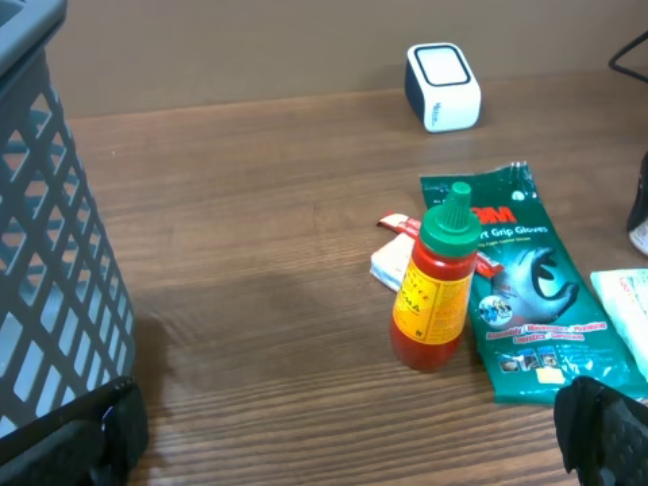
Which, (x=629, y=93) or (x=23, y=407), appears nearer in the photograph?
(x=23, y=407)

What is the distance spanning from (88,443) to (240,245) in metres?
0.42

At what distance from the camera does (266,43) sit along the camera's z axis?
0.67 metres

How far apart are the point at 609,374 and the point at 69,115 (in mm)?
788

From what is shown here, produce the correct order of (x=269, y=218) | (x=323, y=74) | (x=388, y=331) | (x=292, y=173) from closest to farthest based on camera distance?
1. (x=388, y=331)
2. (x=269, y=218)
3. (x=292, y=173)
4. (x=323, y=74)

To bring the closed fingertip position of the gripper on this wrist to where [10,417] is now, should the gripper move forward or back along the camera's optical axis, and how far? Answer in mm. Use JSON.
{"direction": "forward", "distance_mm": 101}

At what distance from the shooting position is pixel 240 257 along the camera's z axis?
48.4 cm

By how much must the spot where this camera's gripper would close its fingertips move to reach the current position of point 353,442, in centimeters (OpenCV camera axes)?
(1.6, 12.1, 24.4)

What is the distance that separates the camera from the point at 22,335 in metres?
0.21

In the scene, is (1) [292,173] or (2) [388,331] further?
(1) [292,173]

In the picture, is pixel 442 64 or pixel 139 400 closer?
pixel 139 400

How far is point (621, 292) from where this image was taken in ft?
1.27

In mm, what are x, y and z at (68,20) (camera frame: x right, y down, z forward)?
(-343, -299, 614)

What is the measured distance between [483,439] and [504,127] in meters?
0.49

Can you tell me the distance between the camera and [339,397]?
36.5 cm

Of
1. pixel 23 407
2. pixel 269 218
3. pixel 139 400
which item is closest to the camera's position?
pixel 139 400

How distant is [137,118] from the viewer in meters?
0.70

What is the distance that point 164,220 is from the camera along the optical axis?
20.87 inches

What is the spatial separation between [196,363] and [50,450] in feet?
1.11

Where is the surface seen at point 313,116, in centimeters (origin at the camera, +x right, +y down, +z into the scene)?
(-1.5, -19.7, 68.8)

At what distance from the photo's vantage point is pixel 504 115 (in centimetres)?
68.0

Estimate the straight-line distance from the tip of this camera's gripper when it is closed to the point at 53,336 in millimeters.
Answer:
207

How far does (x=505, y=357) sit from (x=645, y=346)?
0.399 ft

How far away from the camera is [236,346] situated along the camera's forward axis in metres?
0.40

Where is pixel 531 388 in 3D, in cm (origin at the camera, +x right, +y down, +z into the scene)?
(16.9, 11.8, 34.3)

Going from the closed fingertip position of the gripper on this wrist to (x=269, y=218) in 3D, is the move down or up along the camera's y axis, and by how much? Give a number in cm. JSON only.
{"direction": "up", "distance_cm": 6.4}
